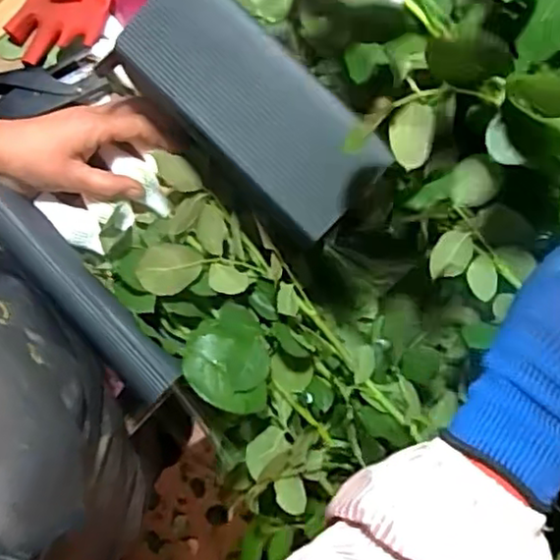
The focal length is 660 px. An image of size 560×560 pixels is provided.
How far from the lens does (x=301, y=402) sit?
57.6 cm

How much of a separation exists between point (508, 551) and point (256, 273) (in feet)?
0.951

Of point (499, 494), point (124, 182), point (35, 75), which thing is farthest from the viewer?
point (35, 75)

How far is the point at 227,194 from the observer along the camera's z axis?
22.43 inches

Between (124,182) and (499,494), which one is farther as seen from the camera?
(124,182)

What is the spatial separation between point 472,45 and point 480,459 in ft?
0.742

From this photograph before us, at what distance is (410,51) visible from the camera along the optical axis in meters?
0.422

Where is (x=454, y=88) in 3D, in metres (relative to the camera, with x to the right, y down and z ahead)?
(0.109, -0.122, 0.406)

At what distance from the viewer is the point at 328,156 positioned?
47.3 cm

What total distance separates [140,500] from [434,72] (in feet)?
1.449

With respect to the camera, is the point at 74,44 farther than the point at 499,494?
Yes

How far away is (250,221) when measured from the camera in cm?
57.6

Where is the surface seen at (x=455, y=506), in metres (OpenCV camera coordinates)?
(0.086, 0.110, 0.357)

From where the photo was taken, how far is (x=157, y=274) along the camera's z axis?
526 millimetres

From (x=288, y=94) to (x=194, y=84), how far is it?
7.2 centimetres

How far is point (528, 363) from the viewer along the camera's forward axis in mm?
370

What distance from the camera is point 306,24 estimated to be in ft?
1.842

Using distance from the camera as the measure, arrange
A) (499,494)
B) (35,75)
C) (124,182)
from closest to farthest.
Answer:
(499,494) < (124,182) < (35,75)

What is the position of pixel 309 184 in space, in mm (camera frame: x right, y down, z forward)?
(21, -72, 475)

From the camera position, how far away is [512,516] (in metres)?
0.359

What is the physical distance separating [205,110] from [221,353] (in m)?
0.184

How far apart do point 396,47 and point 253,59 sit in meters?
0.107
